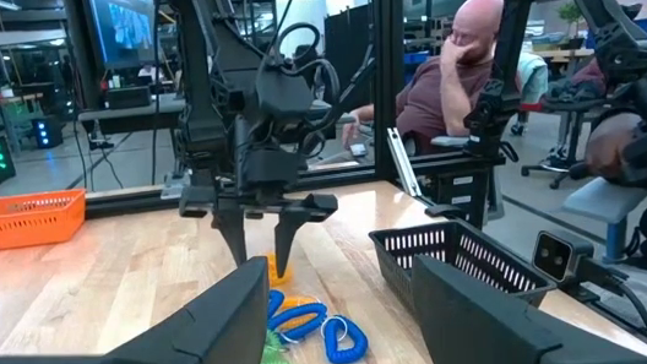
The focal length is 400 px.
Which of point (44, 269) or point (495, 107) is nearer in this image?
point (44, 269)

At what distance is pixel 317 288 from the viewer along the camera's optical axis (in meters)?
0.442

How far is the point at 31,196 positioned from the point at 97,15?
23.75 inches

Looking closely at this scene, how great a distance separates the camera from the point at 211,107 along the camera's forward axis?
69.3 cm

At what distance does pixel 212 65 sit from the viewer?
505 millimetres

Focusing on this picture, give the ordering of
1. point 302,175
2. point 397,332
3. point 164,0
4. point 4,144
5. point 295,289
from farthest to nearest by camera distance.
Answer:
point 4,144 > point 302,175 > point 164,0 > point 295,289 > point 397,332

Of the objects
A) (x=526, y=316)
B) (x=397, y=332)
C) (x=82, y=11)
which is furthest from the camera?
(x=82, y=11)

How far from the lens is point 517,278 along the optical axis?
377 millimetres

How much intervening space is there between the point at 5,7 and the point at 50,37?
0.484m

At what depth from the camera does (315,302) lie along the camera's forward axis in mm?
397

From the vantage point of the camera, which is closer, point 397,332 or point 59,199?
point 397,332

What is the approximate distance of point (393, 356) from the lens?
0.333 meters

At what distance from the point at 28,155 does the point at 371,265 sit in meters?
6.142

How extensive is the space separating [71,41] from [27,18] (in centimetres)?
440.2

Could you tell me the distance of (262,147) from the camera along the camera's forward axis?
42.9 centimetres

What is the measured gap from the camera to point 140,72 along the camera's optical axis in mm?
1252

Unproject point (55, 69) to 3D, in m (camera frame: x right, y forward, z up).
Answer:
(-3.146, 4.506, 1.327)

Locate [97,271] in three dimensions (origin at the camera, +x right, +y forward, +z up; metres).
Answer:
(-0.296, 0.495, -0.117)

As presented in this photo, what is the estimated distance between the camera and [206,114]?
69.2 cm

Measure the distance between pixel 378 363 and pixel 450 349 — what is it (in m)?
0.268

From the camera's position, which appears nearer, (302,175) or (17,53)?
(302,175)

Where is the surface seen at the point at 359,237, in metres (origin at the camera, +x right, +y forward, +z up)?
(0.051, 0.568, -0.079)

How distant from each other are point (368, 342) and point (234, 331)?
30.7 cm
